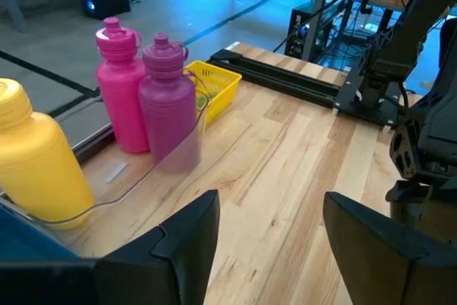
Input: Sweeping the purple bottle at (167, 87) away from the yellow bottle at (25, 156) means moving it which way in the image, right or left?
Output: right
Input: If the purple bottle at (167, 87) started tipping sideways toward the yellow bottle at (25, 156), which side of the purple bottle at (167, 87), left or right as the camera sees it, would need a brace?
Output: left
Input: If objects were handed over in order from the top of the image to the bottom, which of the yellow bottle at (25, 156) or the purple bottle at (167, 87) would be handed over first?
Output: the purple bottle
